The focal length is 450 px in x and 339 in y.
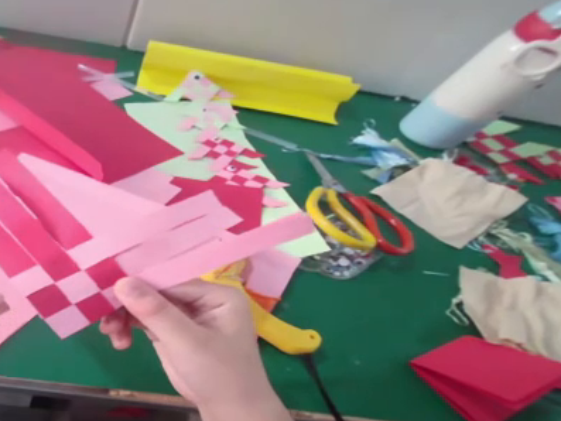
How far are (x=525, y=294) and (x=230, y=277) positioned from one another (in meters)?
0.28

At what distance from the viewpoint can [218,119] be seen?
562mm

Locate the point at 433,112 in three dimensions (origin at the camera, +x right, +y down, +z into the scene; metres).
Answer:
(0.160, -0.147, 0.671)

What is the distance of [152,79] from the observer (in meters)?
0.56

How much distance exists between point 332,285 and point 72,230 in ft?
0.94

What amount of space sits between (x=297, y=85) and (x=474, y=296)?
36.5 cm

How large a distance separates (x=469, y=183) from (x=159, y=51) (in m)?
0.41

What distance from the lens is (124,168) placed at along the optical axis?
443mm

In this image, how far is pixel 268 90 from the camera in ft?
2.00

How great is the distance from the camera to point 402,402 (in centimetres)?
39.0

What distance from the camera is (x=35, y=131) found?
1.403 ft

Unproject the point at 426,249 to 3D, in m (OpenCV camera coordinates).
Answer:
(0.135, 0.056, 0.549)

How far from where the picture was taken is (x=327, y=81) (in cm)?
65.4

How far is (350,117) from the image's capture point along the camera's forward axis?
69.6 cm

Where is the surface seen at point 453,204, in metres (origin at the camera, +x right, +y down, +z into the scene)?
(0.170, -0.003, 0.608)

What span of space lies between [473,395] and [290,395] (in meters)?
0.13

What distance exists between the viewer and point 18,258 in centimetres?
19.9
